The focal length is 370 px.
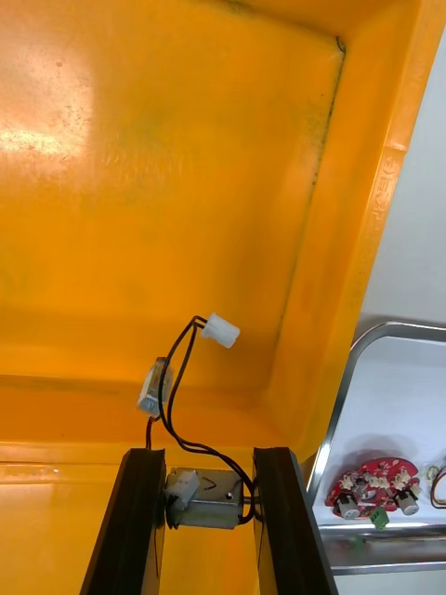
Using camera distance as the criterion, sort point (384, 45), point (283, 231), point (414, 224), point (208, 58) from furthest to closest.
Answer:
1. point (414, 224)
2. point (283, 231)
3. point (208, 58)
4. point (384, 45)

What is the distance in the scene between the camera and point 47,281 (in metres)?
0.252

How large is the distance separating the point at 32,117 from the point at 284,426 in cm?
26.7

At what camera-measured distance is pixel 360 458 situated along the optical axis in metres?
0.349

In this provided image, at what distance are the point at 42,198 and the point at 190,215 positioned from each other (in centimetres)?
9.8

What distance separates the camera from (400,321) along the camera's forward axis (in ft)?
1.038

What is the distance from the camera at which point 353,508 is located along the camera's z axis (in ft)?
1.106

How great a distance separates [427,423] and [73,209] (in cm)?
37.0

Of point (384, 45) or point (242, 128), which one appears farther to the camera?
point (242, 128)

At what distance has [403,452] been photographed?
0.357 meters

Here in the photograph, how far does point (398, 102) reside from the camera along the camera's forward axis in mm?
196

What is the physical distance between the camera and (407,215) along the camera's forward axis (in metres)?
0.292

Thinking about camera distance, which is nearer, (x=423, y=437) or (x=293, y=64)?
(x=293, y=64)

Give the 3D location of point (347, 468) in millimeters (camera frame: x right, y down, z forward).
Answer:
(128, 173, 348)

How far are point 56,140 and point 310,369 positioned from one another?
0.223 meters

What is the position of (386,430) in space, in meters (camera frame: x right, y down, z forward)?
(0.164, 0.135, 0.345)

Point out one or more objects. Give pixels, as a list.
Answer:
- black cable (173,394)

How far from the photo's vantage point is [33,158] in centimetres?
23.0
